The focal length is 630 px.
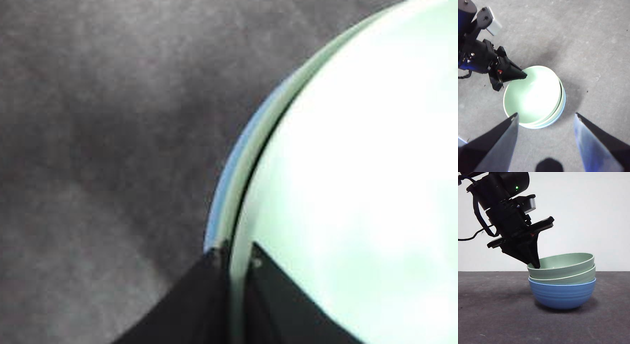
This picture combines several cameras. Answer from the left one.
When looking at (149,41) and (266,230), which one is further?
(149,41)

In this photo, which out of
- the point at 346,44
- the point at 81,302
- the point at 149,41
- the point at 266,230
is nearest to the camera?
the point at 346,44

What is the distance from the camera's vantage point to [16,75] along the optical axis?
20.7 centimetres

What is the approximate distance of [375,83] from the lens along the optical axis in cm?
15.0

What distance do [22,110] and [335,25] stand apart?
0.384 ft

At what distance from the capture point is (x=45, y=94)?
20.8 centimetres

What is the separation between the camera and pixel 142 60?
0.218m

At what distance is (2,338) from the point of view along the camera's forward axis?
0.193 m

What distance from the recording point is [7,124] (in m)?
0.204

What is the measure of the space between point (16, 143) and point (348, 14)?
130 mm

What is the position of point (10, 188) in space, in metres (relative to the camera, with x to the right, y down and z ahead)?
(-0.069, 0.005, 0.201)

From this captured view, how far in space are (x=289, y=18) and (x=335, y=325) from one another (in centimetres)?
15.9

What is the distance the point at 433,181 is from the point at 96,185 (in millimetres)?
105

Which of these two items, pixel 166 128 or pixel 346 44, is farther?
pixel 166 128

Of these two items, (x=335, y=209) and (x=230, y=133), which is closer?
(x=335, y=209)

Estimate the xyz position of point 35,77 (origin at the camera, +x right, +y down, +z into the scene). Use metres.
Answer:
(-0.064, -0.031, 0.209)

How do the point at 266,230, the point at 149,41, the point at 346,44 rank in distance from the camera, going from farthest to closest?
the point at 149,41 → the point at 266,230 → the point at 346,44

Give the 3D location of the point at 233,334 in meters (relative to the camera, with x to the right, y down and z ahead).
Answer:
(0.001, 0.030, 0.120)

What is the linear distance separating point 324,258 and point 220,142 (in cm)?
7.0

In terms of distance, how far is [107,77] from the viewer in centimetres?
21.4

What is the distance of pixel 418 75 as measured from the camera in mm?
153

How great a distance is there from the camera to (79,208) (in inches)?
8.04

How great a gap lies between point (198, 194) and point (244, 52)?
55 millimetres
